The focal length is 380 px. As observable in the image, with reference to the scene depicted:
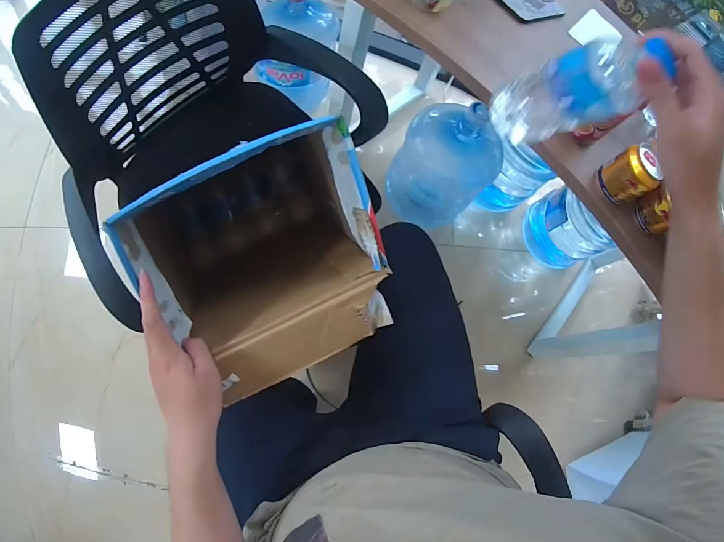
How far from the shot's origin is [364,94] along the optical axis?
0.650 metres

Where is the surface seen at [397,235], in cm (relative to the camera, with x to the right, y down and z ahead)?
(6.2, -6.3, 66.3)

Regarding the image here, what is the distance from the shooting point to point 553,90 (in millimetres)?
237

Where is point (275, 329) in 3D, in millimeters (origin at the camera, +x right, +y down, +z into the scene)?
(-91, 61, 388)

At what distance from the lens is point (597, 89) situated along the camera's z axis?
0.206 meters

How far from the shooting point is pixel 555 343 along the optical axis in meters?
1.158

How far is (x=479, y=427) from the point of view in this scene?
49.5cm

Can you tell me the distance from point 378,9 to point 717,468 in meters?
0.702

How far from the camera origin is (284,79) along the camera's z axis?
103.8 centimetres

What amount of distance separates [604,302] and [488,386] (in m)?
0.738

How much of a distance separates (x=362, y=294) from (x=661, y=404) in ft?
1.186

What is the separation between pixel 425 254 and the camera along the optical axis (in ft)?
2.158

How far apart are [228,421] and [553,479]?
0.503 m

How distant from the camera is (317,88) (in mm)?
1095

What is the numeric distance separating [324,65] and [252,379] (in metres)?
0.566

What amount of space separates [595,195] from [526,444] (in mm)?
372

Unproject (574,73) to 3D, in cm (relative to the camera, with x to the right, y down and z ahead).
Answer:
(15.0, -14.5, 21.5)

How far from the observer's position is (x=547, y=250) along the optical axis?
117.8cm
